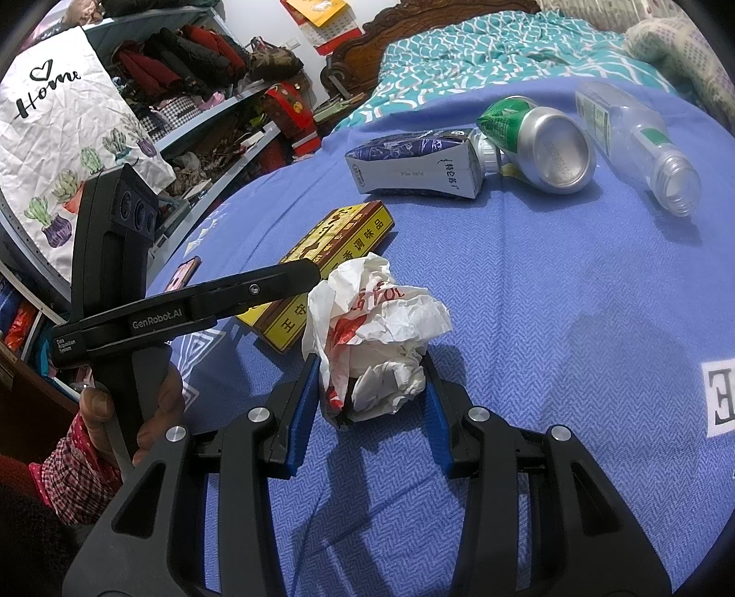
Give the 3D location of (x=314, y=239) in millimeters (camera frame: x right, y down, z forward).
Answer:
(-38, -42, 202)

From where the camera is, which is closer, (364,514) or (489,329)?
(364,514)

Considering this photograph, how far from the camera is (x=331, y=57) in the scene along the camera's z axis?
1518mm

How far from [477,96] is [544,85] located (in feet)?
0.354

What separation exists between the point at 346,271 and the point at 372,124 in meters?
0.443

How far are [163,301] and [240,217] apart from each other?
41.3 centimetres

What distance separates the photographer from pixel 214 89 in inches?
46.52

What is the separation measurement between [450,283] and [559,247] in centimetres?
7.1

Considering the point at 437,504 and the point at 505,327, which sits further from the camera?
the point at 505,327

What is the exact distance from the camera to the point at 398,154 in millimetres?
203

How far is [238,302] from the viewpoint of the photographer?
0.403 feet

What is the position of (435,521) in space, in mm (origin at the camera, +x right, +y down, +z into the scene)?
(26, 87, 81)

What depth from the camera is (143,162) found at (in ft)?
2.285

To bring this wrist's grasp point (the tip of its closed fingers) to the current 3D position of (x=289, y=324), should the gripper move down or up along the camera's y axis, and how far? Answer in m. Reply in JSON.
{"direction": "up", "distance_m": 0.020}

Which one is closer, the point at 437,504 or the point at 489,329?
the point at 437,504

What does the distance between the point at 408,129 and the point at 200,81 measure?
1.547 metres

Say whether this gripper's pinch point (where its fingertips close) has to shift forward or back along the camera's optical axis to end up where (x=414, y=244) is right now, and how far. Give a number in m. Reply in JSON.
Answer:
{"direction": "forward", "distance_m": 0.064}

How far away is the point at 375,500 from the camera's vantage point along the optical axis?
97 mm

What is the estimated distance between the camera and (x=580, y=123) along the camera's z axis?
217mm

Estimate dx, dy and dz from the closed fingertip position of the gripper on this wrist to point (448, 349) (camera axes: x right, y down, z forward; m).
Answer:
(0.038, -0.011, 0.001)

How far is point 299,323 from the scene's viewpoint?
6.42 inches

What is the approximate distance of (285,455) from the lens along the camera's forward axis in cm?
6.4

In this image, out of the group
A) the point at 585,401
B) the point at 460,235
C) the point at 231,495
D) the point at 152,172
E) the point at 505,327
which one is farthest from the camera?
the point at 152,172

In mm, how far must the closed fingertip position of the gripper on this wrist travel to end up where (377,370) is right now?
32

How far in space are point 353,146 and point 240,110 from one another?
66.33 inches

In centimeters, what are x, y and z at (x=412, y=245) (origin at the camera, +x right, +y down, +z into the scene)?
(3.2, -3.5, 19.3)

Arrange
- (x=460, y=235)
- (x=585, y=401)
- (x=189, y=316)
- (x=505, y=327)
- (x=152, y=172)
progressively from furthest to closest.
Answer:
(x=152, y=172) → (x=460, y=235) → (x=505, y=327) → (x=189, y=316) → (x=585, y=401)
